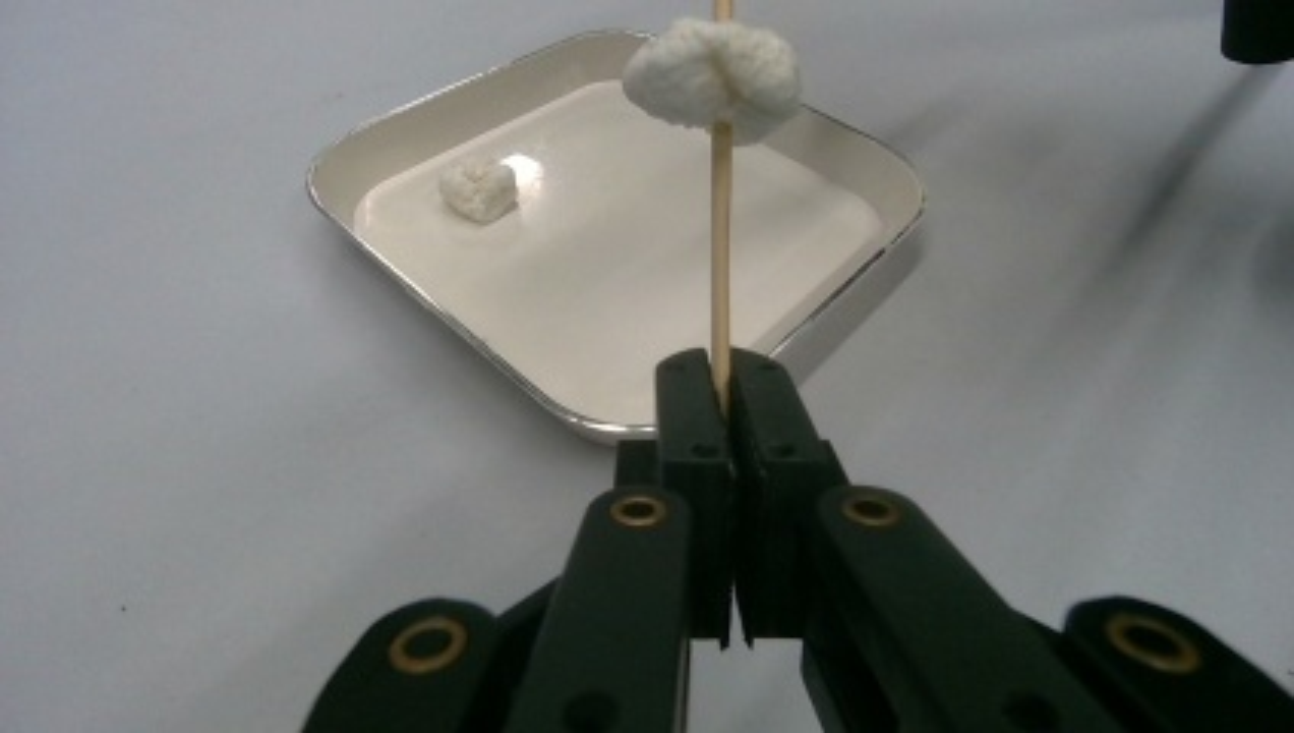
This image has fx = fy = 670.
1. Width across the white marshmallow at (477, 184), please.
23 mm
